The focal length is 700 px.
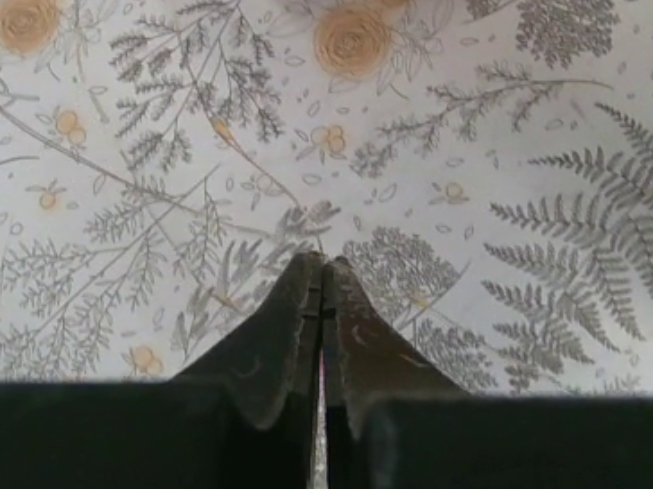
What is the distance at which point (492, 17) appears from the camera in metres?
0.344

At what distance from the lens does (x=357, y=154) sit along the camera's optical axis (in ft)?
1.144

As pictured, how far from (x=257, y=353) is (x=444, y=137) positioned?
0.875 ft

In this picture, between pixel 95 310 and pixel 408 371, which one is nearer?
pixel 408 371

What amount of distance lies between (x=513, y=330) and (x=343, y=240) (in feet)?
0.300

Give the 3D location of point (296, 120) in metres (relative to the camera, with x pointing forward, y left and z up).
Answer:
(0.353, 0.015, 0.063)

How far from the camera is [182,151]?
36.0cm

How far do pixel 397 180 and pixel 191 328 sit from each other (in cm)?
12.6

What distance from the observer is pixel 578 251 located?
0.333m

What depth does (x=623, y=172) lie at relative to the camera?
1.090 ft

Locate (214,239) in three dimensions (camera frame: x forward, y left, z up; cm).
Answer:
(35.5, 5.6, 0.3)

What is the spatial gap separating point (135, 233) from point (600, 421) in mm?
345

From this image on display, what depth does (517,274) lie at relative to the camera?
0.336m

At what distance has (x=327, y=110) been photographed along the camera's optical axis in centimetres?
35.2

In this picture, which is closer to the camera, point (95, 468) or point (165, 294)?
point (95, 468)

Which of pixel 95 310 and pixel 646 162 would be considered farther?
pixel 95 310

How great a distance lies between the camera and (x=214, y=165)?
357 mm

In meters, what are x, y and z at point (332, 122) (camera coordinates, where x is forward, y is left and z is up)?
(0.351, -0.003, 0.062)

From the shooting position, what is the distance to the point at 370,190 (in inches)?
13.64

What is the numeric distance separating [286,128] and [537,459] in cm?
32.4

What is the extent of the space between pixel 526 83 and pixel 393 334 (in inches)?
10.74

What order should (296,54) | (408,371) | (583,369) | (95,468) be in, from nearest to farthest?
(95,468) < (408,371) < (583,369) < (296,54)

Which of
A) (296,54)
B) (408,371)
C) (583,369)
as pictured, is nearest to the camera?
(408,371)
